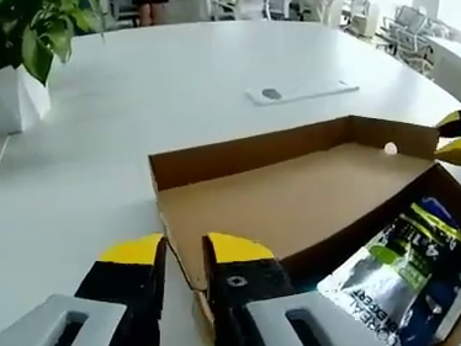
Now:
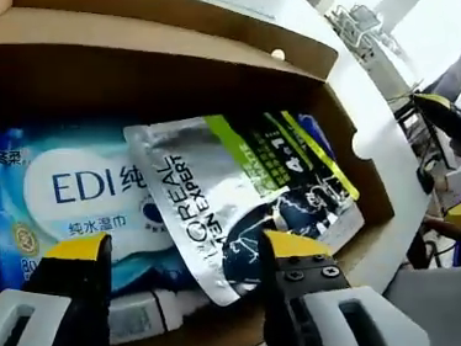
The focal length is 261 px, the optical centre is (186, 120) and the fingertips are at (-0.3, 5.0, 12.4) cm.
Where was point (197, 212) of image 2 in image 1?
[379, 321]
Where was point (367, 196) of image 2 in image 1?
out of view
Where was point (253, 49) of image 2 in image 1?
[369, 153]
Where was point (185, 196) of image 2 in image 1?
[370, 315]
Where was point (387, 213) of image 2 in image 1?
out of view
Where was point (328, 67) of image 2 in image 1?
[433, 147]
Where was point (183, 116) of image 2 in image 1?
[349, 253]
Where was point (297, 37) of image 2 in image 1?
[400, 125]
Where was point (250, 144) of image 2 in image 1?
[401, 254]
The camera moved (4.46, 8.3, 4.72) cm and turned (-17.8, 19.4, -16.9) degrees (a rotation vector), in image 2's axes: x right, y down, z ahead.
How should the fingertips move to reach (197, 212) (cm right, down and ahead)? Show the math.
Same point in image 1: (379, 321)
Lens distortion: too large to triangulate
Depth ≈ 13.8 cm
Right of the camera ≈ 0.6 cm
Down from the camera ≈ 5.1 cm
Offset = (right, down, depth) - fingertips = (0.6, 5.1, 13.8) - (-0.3, 5.0, 12.4) = (0.9, 0.1, 1.4) cm
Between the fingers? maybe
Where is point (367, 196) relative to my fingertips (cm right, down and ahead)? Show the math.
Same point in image 1: out of view, so can't triangulate
Depth ≈ 19.2 cm
Right of the camera ≈ 16.8 cm
Down from the camera ≈ 7.0 cm
Offset = (right, down, depth) - fingertips = (16.8, 7.0, 19.2) - (-0.3, 5.0, 12.4) = (17.1, 2.0, 6.8) cm
Between the fingers? no
